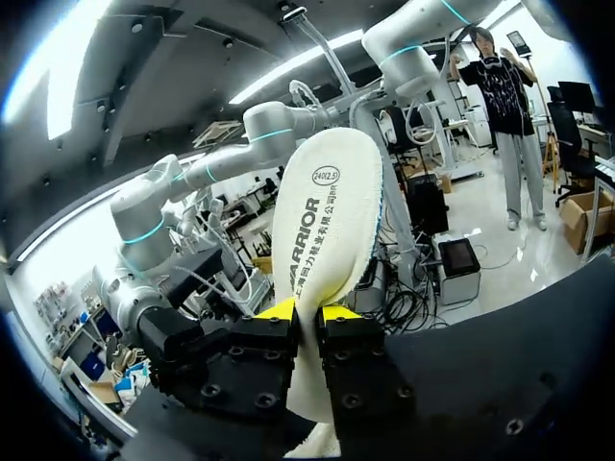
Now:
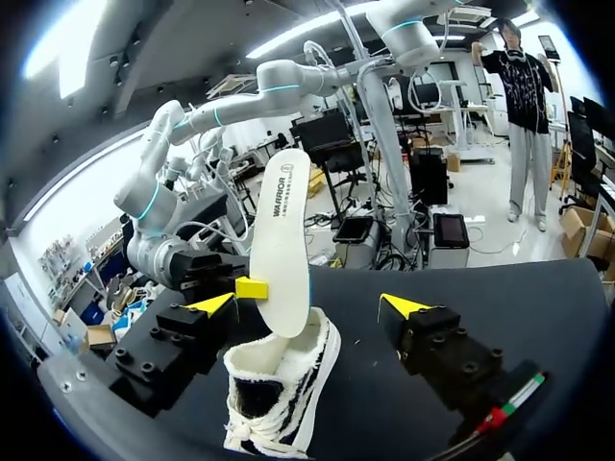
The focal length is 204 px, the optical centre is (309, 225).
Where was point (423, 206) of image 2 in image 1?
[426, 237]
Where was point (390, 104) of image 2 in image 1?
[384, 139]
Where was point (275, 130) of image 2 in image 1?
[262, 175]
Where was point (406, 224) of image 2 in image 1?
[413, 259]
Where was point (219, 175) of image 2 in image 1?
[211, 227]
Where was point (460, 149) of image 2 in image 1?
[449, 169]
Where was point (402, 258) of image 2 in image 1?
[412, 294]
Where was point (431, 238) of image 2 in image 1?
[441, 269]
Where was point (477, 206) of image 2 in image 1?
[475, 222]
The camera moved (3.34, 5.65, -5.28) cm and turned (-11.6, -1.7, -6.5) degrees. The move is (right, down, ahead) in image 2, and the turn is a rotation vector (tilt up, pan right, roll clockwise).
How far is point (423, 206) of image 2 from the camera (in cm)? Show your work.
Match in image 1: (426, 237)
Lens distortion: too large to triangulate
Depth ≈ 118.9 cm
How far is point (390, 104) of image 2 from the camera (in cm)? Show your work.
Match in image 1: (384, 139)
Lens distortion: too large to triangulate
Depth ≈ 78.4 cm
